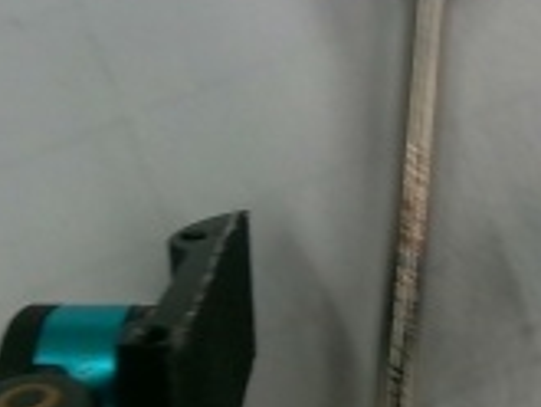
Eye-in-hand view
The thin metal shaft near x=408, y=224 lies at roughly 10.8 centimetres from the camera.
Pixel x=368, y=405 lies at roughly 11.0 centimetres from the camera.
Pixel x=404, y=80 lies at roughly 11.0 centimetres from the camera.
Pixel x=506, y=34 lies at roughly 11.0 centimetres from the camera.
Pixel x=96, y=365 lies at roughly 7.3 centimetres from the camera.
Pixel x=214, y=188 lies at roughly 11.3 centimetres from the camera.
